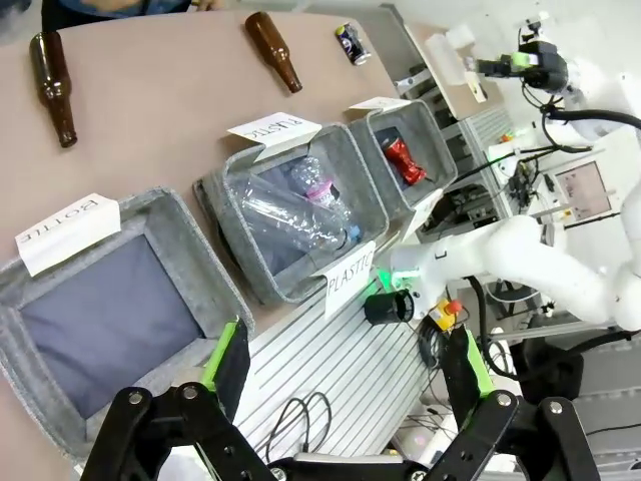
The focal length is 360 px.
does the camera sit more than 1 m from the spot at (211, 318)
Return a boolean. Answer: false
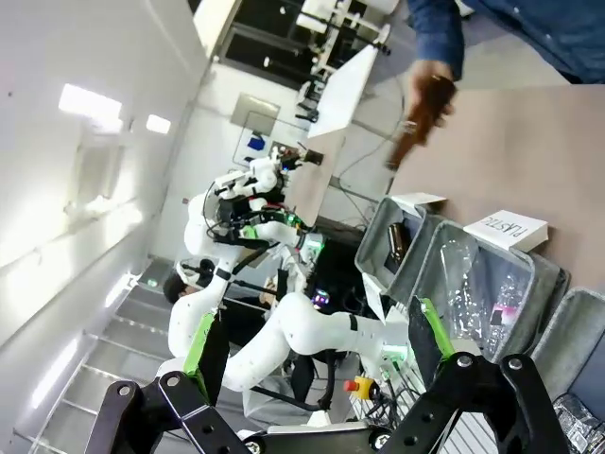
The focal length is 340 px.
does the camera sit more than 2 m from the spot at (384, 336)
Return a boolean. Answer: false
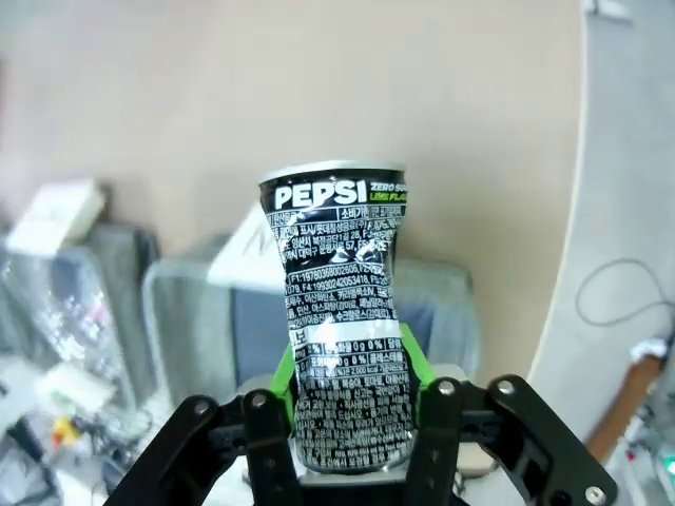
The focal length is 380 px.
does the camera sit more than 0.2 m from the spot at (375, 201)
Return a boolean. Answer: false
